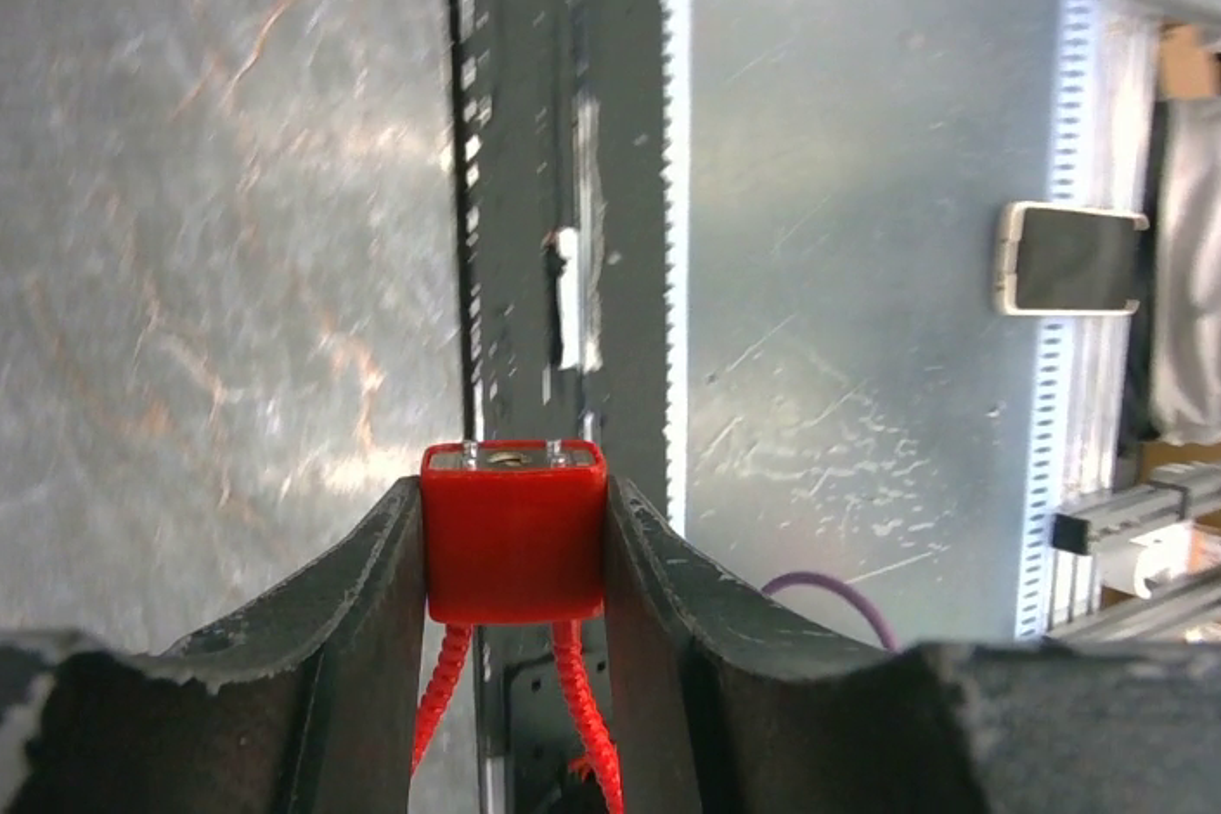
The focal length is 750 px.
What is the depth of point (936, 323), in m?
0.51
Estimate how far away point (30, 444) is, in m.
0.29
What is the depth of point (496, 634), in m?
0.39
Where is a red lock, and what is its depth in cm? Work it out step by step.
Pixel: (510, 492)
Edges: (513, 442), (513, 624)
Span in pixels = 624 − 442 = 182 px
Real span ≈ 3.3 cm
Distance from the camera = focal length × real span / span in pixels = 750 × 3.3 / 182 = 13.6 cm
